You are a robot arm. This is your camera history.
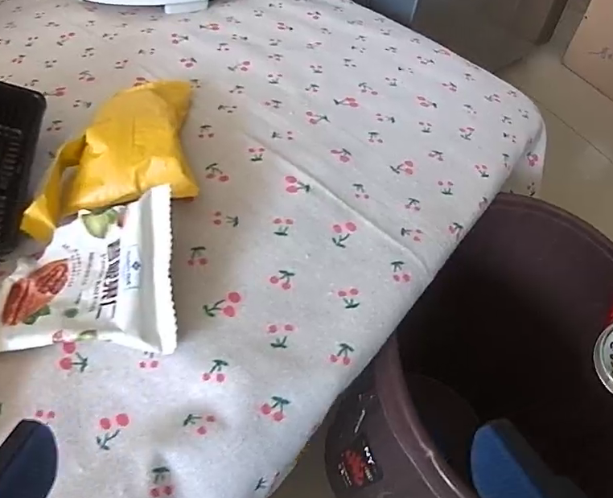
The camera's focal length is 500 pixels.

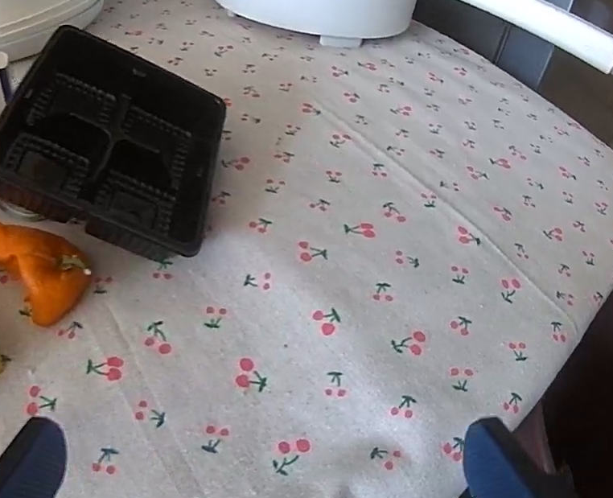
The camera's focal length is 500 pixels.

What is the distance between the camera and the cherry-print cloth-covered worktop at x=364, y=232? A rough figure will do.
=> 27 centimeters
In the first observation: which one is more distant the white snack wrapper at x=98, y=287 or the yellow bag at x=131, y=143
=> the yellow bag
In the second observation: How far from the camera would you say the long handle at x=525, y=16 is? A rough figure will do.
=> 39 centimeters
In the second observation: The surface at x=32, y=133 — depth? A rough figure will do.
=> 23 centimeters
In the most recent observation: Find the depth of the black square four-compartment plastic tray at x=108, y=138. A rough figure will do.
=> 24 centimeters
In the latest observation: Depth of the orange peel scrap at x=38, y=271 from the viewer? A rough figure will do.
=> 20 centimeters
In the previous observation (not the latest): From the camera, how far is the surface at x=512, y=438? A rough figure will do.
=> 9 centimeters
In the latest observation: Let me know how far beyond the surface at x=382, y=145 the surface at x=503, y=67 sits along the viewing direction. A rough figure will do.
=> 26 centimeters
